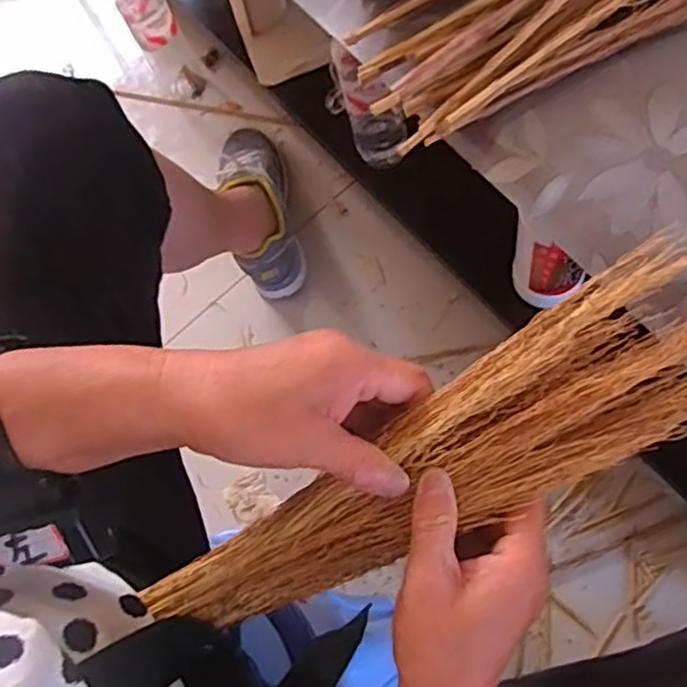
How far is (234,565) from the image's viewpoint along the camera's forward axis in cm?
35.9

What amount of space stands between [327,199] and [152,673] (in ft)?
2.503

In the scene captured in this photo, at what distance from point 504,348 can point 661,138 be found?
7.39 inches

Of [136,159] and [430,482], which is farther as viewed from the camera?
[136,159]

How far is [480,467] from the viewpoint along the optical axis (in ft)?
1.033

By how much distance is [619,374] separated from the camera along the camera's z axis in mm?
289

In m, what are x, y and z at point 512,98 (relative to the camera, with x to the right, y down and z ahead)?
(0.104, -0.145, 0.423)

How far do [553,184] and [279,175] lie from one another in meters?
0.621

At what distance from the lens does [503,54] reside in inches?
16.35

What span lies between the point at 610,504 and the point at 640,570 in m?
0.081

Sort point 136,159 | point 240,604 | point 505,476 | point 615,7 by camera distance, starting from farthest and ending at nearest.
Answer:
point 136,159
point 615,7
point 240,604
point 505,476

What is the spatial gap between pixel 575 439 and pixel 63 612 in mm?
261

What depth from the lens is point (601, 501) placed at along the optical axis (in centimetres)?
76.8

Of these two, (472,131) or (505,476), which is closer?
(505,476)

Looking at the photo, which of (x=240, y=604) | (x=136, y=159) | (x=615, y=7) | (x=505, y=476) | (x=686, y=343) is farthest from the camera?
(x=136, y=159)

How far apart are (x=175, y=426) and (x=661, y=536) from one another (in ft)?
2.150

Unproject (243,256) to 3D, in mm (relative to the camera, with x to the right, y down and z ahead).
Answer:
(-119, -102, 893)

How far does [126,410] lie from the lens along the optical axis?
30.6 cm

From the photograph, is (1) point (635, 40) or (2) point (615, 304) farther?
(1) point (635, 40)

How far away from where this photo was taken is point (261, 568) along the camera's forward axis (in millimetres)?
351

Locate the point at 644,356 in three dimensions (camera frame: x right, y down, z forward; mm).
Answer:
(131, 6, 285)

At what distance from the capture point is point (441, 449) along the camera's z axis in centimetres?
32.2

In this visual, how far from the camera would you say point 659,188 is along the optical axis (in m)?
0.383
